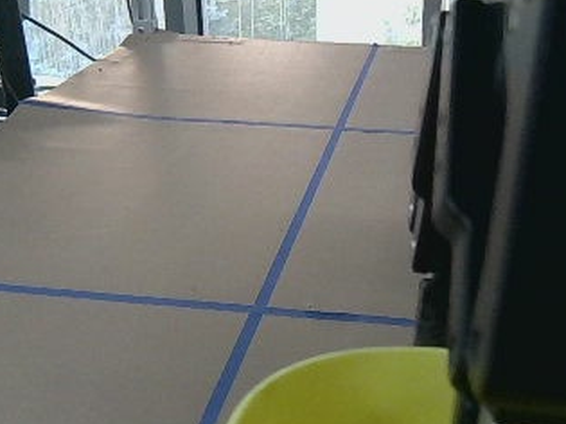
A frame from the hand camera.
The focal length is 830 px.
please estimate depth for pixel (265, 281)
0.685 m

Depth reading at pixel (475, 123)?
0.138 m

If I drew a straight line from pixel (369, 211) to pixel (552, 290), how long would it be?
0.680 m

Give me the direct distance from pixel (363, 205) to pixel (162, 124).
0.319 m

